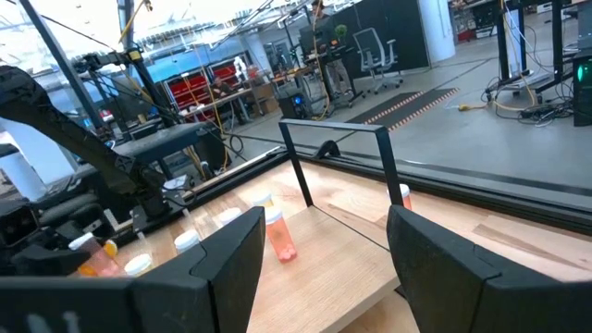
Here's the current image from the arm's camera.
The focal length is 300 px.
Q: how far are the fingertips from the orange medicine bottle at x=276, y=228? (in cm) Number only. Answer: 25.1
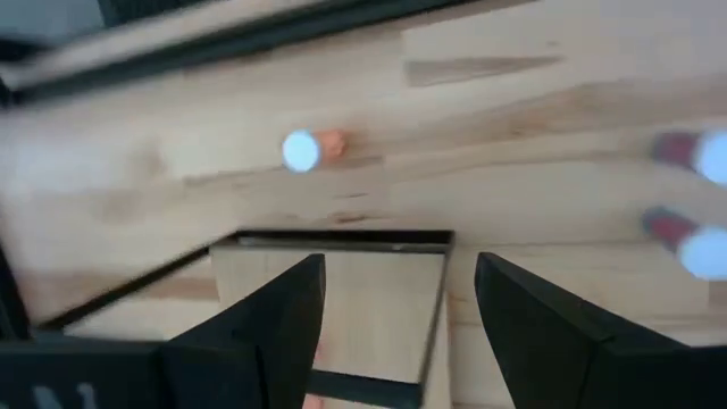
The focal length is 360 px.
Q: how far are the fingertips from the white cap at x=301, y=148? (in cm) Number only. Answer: 17.0
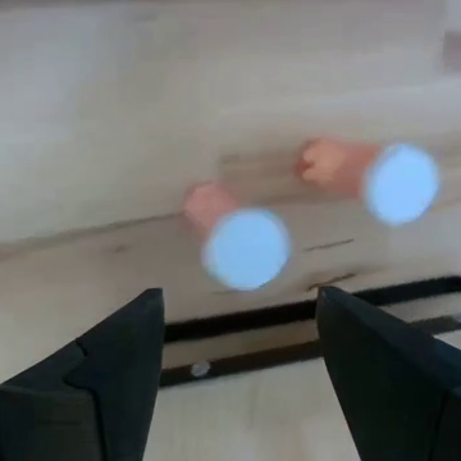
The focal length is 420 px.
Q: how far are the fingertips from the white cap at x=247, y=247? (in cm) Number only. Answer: 2.5
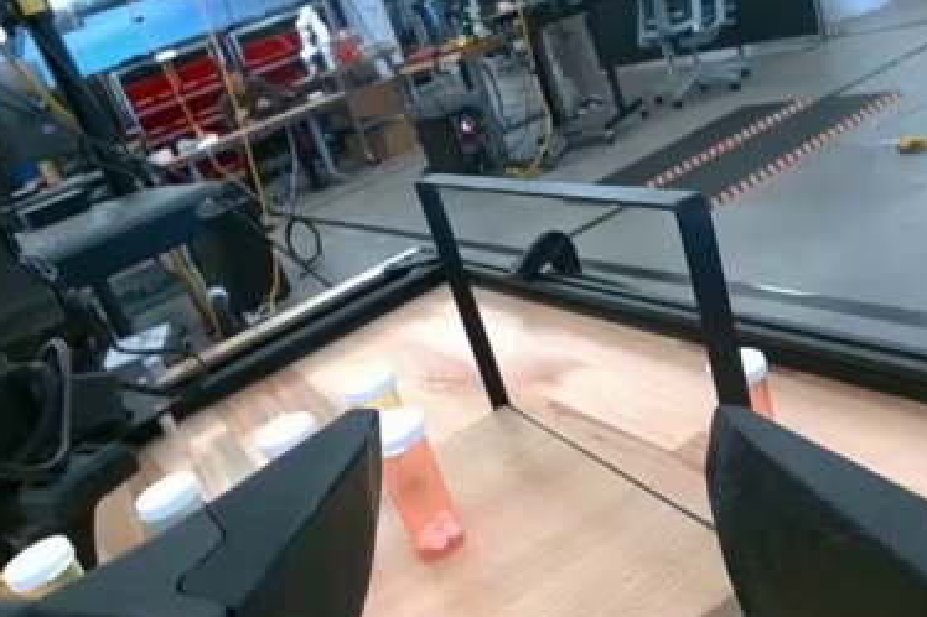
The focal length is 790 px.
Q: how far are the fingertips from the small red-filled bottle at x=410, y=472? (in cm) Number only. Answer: 24.4
